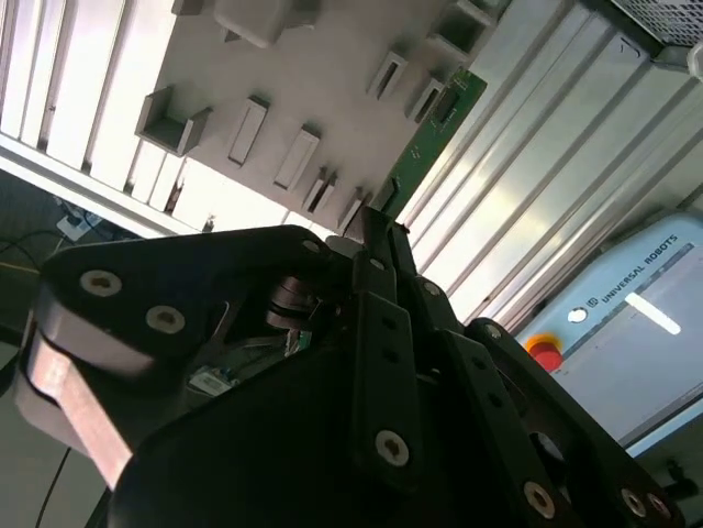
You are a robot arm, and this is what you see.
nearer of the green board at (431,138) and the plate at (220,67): the green board
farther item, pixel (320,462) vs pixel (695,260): pixel (695,260)
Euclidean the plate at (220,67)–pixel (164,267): 29.9 cm
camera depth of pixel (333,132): 35.7 cm
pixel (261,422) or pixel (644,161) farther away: pixel (644,161)
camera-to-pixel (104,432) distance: 6.7 cm
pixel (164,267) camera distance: 8.5 cm
